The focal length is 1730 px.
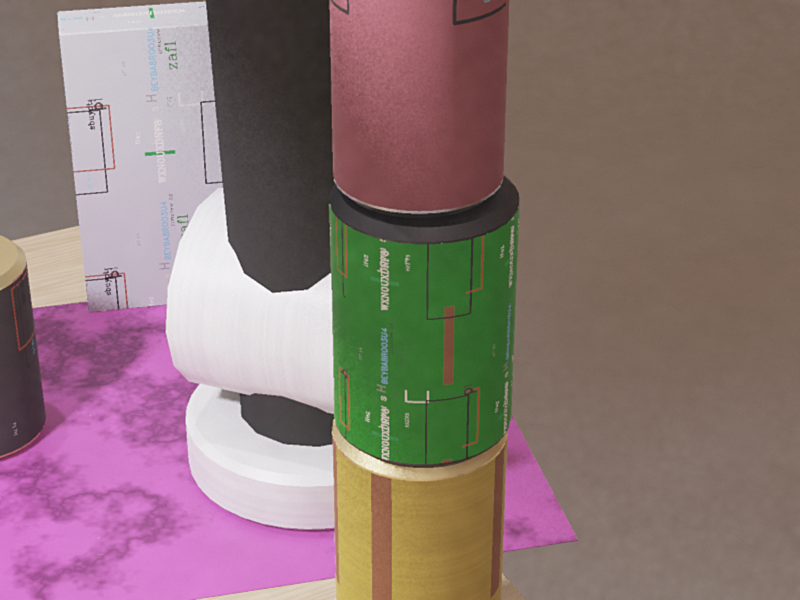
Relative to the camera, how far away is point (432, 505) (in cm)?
70.5

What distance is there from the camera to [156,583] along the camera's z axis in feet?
2.815

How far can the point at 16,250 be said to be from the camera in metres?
0.926

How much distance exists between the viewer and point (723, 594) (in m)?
1.898

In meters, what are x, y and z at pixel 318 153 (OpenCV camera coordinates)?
(-0.038, -0.069, 0.808)

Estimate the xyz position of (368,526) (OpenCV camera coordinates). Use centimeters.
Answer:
(-1.3, 9.4, 71.8)

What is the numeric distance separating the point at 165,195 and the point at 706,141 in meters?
1.974

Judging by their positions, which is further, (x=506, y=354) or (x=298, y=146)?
(x=298, y=146)

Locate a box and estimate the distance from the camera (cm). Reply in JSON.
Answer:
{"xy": [138, 142], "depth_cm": 103.3}

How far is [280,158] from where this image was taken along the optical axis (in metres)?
0.809

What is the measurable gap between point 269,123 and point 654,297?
1.711 m

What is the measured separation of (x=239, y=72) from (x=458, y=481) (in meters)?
0.222

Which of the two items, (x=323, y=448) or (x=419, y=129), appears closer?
(x=419, y=129)

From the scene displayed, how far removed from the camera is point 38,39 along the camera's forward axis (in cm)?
329.6

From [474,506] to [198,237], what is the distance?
238mm

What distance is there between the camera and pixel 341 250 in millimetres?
663

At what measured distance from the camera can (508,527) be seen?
0.897 m

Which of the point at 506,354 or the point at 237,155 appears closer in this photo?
the point at 506,354
